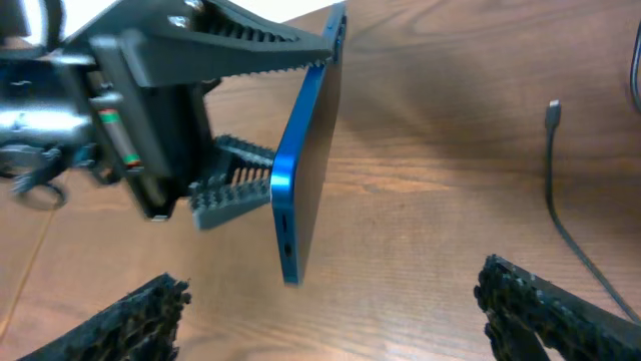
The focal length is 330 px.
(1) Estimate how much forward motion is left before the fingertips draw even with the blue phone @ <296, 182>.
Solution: 2.6 centimetres
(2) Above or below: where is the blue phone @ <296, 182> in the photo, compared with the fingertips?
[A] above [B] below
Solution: A
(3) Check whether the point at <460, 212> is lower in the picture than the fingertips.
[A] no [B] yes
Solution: A
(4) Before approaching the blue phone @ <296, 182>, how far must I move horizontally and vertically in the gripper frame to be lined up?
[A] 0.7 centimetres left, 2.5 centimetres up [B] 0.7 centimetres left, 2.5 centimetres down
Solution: A
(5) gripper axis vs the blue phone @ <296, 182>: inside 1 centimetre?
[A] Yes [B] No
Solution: B
